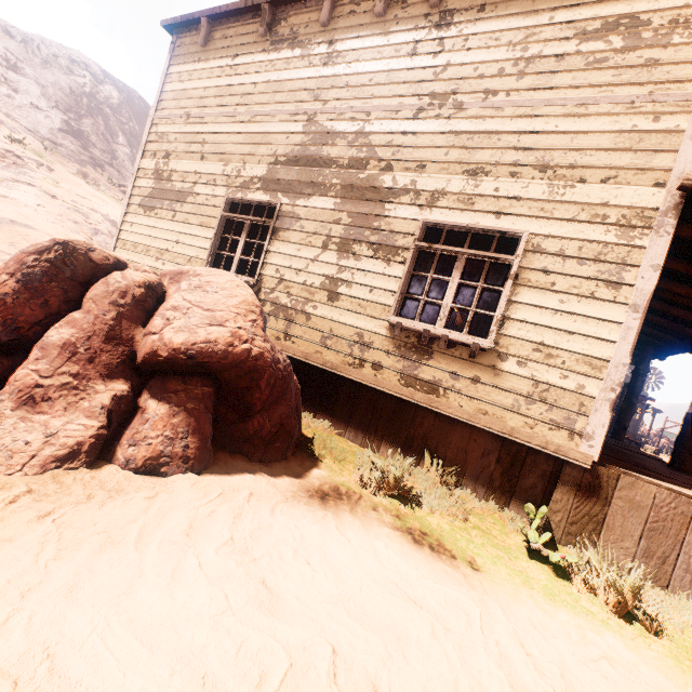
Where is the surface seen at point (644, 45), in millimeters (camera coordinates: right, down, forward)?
(3416, -3428, 3953)

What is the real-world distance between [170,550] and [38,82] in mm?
48258

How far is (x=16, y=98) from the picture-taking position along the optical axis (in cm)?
2981

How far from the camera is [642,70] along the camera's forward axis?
395 centimetres

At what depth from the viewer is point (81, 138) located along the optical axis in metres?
32.7

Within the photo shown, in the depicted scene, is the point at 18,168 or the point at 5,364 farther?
the point at 18,168

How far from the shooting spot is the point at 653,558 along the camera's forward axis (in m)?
3.42

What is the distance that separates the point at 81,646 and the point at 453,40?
718 cm

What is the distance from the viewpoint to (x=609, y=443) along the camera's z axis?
689cm

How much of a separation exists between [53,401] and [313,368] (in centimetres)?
337

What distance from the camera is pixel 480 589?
8.30 feet

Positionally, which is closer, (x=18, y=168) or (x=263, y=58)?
(x=263, y=58)

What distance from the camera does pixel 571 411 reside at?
3.87 meters

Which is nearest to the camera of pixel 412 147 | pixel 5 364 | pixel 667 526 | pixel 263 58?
pixel 5 364

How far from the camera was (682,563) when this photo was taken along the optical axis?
3.33 m

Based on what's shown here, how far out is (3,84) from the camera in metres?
30.0

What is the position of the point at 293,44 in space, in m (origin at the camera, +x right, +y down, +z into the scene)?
(-0.97, -5.57, 6.40)

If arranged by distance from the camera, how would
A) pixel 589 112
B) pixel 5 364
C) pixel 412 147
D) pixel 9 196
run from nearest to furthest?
1. pixel 5 364
2. pixel 589 112
3. pixel 412 147
4. pixel 9 196

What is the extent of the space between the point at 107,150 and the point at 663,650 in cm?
4769

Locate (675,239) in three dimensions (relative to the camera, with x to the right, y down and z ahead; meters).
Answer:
(4.58, -1.48, 4.81)

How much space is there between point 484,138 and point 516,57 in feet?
3.61

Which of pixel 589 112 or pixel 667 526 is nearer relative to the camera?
pixel 667 526

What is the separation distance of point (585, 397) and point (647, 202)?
7.30 ft
